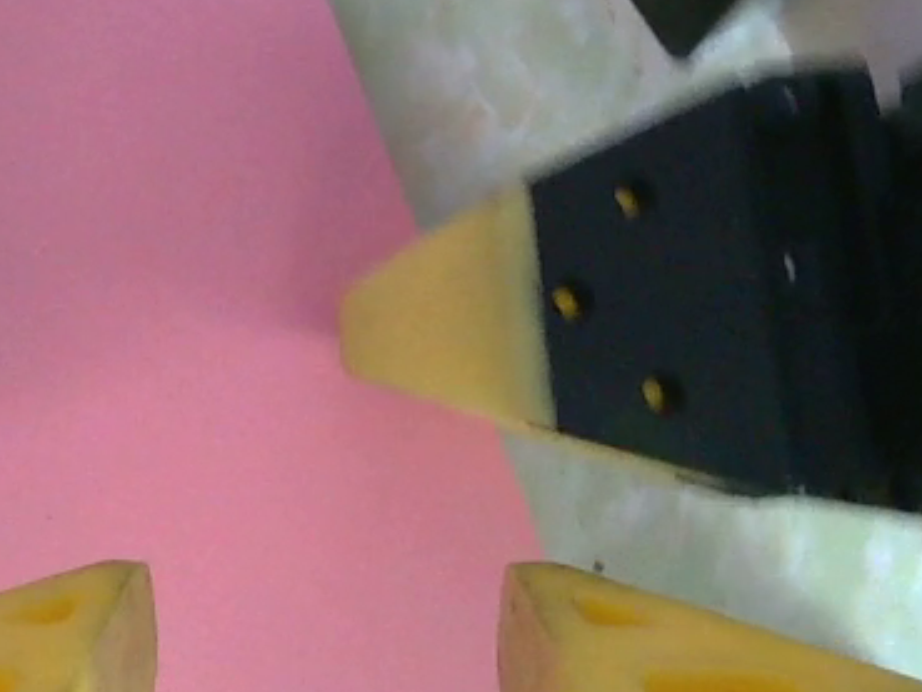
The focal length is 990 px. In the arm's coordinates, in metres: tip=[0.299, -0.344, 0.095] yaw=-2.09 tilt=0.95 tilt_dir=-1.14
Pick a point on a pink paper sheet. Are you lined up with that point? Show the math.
Pink paper sheet: pixel (78, 176)
Going straight down, the gripper lands at: (9, 510)
Offset right in the picture ≈ 0.008 m
Offset up in the picture ≈ 0.056 m
Picture right, in the arm's axes = (cos(yaw), sin(yaw)) = (cos(-2.09), sin(-2.09)) = (-0.496, -0.868)
Picture up, in the arm's axes = (-sin(yaw), cos(yaw)) = (0.868, -0.496)
Move = offset right × picture right + offset up × picture up = 0.008 × (-0.496, -0.868) + 0.056 × (0.868, -0.496) = (0.045, -0.035) m
Target = tip + move = (0.299, -0.344) + (0.045, -0.035) = (0.344, -0.379) m
Length of the move = √(0.045² + (-0.035)²) = 0.057 m
Lined up (within 0.02 m)? 0.057 ≥ 0.02, so no
